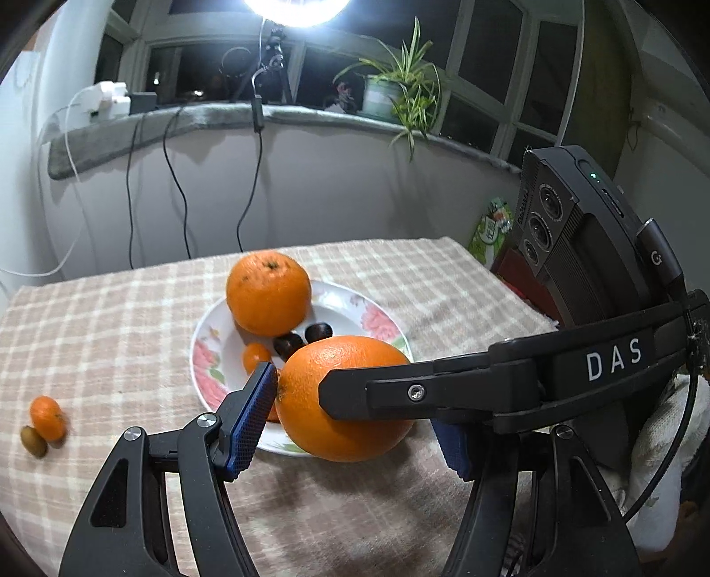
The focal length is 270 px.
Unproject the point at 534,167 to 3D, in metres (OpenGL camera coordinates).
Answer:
(0.084, 0.058, -0.094)

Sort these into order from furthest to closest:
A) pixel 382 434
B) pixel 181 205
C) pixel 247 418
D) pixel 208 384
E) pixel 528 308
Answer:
pixel 181 205 > pixel 528 308 > pixel 208 384 > pixel 382 434 > pixel 247 418

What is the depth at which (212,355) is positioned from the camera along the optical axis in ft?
0.628

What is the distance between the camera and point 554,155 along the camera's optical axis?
8.1 cm

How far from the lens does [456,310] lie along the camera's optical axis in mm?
345

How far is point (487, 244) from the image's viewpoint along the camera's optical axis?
2.719 feet

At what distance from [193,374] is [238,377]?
3.9cm

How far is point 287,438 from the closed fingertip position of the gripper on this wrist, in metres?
0.073

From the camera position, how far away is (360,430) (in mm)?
100

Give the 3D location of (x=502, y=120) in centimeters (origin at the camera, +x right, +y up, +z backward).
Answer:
(110.7, 127.2, -145.3)

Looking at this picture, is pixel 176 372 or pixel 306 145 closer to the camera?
pixel 176 372

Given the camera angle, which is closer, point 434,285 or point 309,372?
point 309,372

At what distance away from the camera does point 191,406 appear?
0.175 metres

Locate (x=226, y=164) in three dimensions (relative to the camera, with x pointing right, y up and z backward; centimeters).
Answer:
(-21.9, 23.3, -41.1)

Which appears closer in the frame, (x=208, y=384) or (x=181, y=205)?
(x=208, y=384)

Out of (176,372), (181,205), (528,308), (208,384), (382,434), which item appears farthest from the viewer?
(181,205)

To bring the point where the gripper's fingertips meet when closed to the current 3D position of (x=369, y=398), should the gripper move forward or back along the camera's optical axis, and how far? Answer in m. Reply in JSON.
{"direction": "back", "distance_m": 0.048}

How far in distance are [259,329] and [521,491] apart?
0.872 feet

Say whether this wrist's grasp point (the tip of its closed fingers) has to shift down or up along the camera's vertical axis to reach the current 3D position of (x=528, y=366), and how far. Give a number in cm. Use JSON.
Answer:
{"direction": "up", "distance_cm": 2.0}

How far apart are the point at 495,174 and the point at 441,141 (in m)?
0.285

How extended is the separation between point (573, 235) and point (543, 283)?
0.057m

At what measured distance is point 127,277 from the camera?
25.9 cm

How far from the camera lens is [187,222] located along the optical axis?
43.9 cm

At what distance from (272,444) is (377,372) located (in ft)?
0.333

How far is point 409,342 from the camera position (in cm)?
28.2

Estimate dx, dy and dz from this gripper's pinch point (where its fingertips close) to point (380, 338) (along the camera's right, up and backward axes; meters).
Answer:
(0.028, -0.005, -0.115)

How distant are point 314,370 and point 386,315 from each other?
0.493ft
